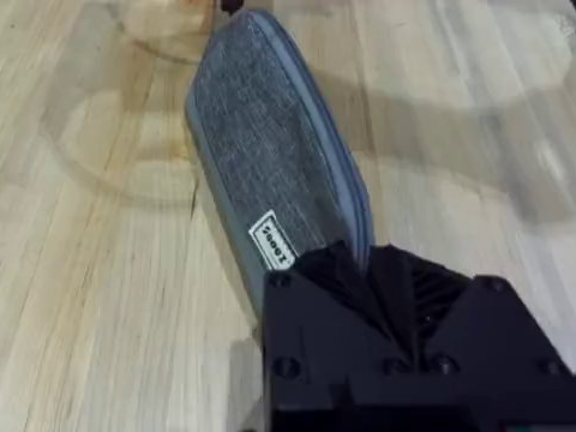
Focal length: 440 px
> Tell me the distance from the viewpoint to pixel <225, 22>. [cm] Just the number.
41.4
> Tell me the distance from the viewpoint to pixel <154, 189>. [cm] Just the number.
30.2
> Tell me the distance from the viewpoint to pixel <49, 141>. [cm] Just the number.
31.2
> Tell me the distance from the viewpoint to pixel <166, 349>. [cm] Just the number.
24.5
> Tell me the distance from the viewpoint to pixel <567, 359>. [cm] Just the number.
27.7
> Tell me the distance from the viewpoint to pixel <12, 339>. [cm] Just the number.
23.6
